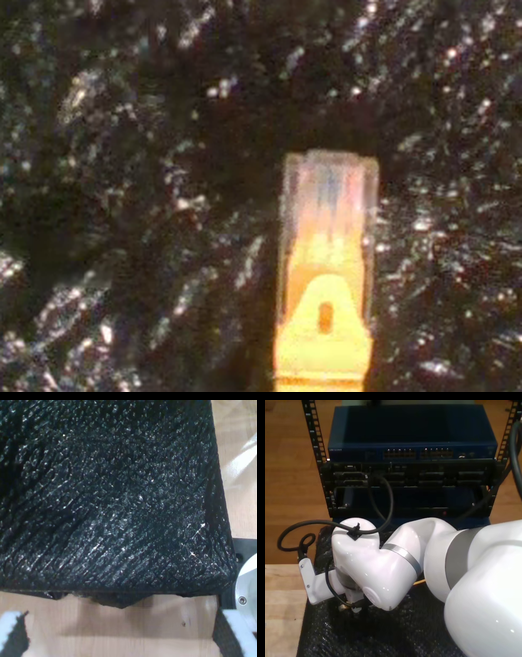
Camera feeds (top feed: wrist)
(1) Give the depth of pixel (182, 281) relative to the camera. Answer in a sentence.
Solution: The distance between the lens and pixel (182, 281) is 13.7 cm.
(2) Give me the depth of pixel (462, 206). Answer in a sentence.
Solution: Pixel (462, 206) has a depth from the camera of 13.5 cm.
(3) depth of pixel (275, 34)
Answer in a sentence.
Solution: Seen from the camera, pixel (275, 34) lies at a depth of 12.3 cm.
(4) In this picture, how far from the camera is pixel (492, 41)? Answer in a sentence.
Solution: The camera is separated from pixel (492, 41) by 12.7 cm.
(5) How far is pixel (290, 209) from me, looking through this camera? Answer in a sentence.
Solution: The camera's distance to pixel (290, 209) comes out to 12.8 cm.
